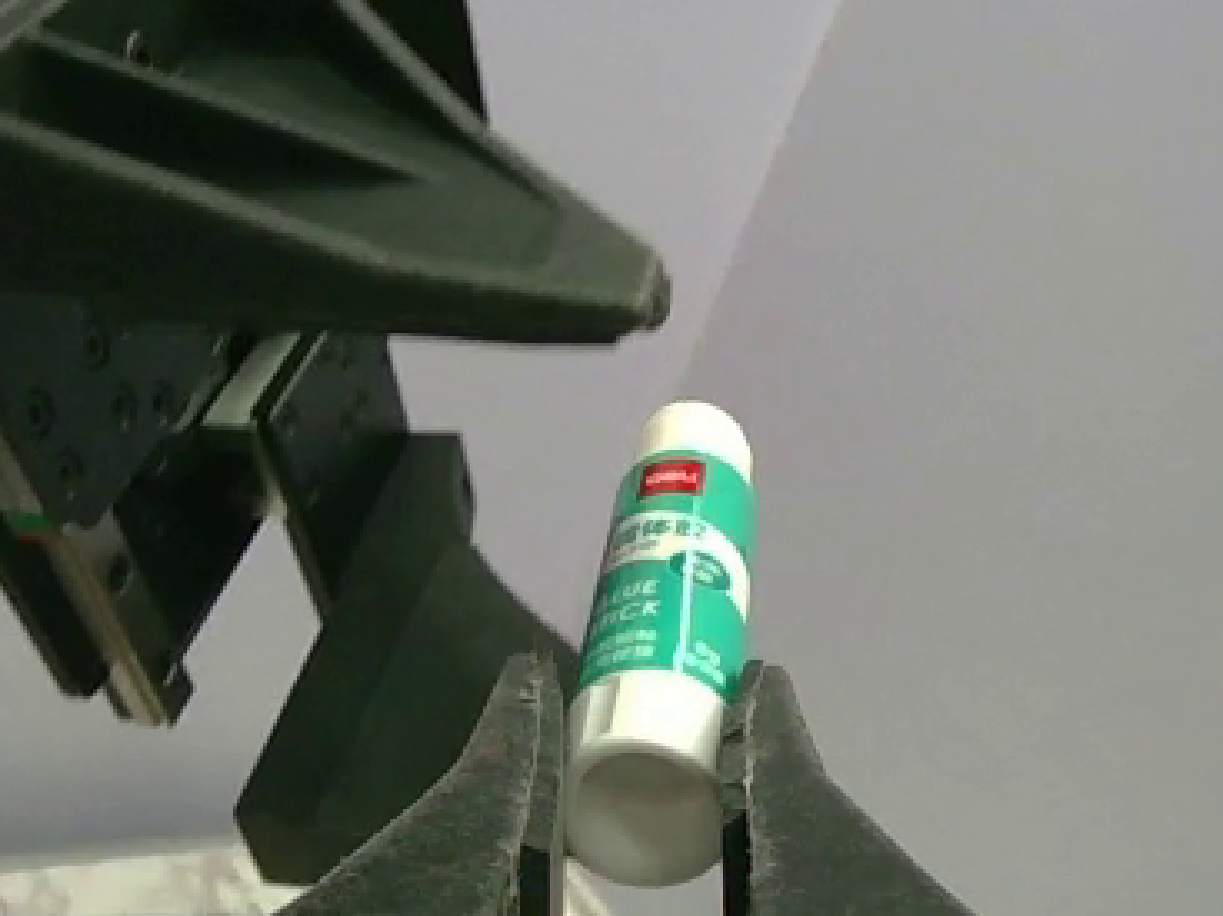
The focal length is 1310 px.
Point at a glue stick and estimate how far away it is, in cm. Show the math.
Position in the image: (664, 647)
Endpoints: (588, 634), (744, 654)
Apparent span = sqrt((744 - 588)^2 + (654 - 634)^2) = 157 px
Physical span: about 1.7 cm
Depth = focal length * physical span / apparent span = 1310 * 1.7 / 157 = 14.2 cm
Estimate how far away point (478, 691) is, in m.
0.22
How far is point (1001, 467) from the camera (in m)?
0.71
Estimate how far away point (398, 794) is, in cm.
21.0
